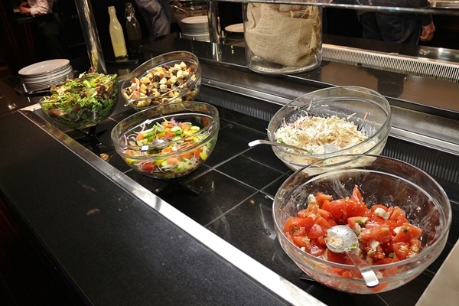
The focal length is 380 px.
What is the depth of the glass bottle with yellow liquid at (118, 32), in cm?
201.2
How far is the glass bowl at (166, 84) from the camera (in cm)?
143.2
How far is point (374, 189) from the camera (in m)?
0.767
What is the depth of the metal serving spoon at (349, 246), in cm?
65.5
